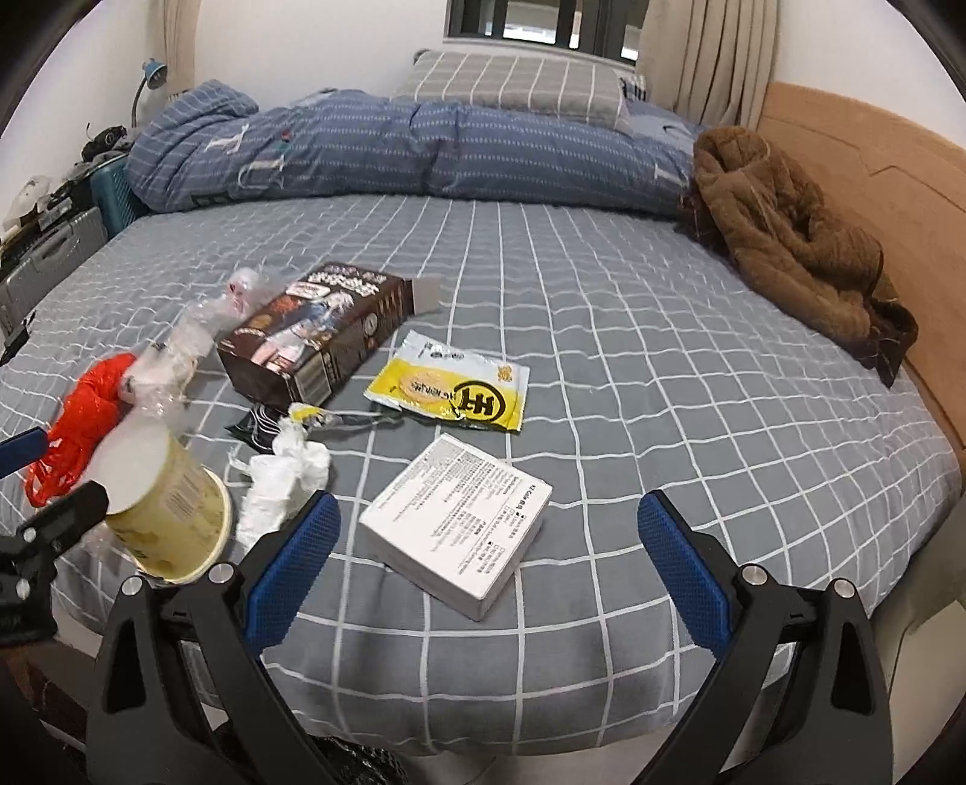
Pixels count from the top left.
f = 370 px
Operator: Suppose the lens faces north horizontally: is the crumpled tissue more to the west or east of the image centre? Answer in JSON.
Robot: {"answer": "west"}
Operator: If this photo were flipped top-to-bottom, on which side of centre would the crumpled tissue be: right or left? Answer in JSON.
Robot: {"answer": "left"}
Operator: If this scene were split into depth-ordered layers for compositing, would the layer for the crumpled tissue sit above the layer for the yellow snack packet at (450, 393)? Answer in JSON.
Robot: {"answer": "yes"}
